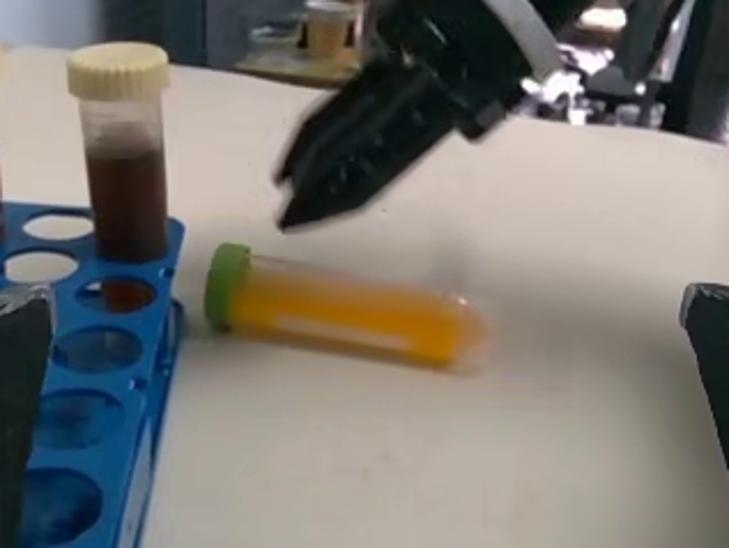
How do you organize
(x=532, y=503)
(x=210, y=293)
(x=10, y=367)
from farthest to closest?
(x=210, y=293)
(x=532, y=503)
(x=10, y=367)

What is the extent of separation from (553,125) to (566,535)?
42.8 centimetres

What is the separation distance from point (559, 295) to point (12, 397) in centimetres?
36.0

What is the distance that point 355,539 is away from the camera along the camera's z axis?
0.274 m

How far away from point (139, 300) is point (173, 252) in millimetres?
28

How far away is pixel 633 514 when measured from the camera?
0.298 metres

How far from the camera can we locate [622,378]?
14.43 inches

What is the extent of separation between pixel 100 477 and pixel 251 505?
72mm

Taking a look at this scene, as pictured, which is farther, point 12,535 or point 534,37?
point 534,37

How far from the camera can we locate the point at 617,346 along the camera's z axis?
0.389m

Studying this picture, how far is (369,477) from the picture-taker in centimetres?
29.9

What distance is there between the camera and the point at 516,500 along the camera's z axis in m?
0.297

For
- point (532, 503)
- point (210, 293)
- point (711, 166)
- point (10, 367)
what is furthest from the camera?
point (711, 166)

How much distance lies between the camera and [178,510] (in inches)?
10.86

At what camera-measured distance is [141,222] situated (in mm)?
318

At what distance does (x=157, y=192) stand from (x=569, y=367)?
0.177 meters

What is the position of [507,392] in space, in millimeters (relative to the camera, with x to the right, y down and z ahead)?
(53, 45, 350)

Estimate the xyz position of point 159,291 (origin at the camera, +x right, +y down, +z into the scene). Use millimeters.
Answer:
(-71, 6, 309)

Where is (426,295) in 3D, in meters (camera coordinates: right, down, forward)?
(0.024, 0.009, 0.365)

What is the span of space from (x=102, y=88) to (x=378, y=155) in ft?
0.346

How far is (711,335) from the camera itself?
10.0cm

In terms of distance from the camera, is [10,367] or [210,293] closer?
[10,367]
